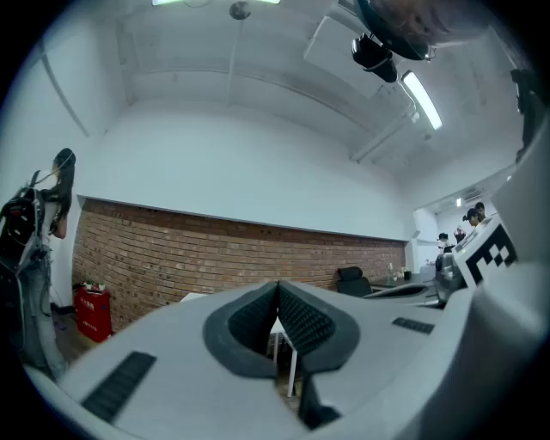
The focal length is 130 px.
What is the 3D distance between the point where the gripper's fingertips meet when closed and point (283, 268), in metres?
1.182

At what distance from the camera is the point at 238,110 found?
1425 mm

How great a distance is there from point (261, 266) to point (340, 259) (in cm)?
98.7

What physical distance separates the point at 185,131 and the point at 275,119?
1.209 m

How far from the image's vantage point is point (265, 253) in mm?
1198

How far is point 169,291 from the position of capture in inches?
32.43

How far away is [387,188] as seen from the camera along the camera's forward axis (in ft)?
7.257

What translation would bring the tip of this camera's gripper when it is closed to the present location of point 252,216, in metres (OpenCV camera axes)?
(-0.210, -0.078, 1.004)

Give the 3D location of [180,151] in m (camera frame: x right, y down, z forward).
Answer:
(-0.949, -0.670, 1.031)

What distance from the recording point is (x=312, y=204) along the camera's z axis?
4.495 feet

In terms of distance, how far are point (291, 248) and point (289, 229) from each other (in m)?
0.208

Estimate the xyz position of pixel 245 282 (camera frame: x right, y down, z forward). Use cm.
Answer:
(-26.6, 56.3, 106.3)

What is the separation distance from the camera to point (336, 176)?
1659mm

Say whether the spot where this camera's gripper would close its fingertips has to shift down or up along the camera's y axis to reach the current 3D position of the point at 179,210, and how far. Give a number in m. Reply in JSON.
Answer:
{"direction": "up", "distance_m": 0.119}

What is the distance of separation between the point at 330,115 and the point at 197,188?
82.61 inches

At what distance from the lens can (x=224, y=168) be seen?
114.7 centimetres

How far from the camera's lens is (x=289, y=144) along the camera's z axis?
152.2 cm

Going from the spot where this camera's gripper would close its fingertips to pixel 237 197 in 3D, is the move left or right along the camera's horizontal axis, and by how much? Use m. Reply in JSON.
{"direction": "left", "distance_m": 0.344}

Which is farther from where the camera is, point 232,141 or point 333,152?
point 333,152

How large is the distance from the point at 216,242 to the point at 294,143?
59.22 inches

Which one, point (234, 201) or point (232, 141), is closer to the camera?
point (234, 201)

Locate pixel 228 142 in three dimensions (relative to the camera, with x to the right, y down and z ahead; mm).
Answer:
(-512, -832, 1237)

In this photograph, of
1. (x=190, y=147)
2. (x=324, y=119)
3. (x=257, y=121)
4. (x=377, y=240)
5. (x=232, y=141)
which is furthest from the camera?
(x=377, y=240)

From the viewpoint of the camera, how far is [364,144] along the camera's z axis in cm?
197.8

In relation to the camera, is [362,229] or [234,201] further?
[362,229]

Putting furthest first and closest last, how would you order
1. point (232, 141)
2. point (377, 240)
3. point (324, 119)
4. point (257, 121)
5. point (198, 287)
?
point (377, 240) → point (324, 119) → point (257, 121) → point (232, 141) → point (198, 287)

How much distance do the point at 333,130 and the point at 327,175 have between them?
0.977m
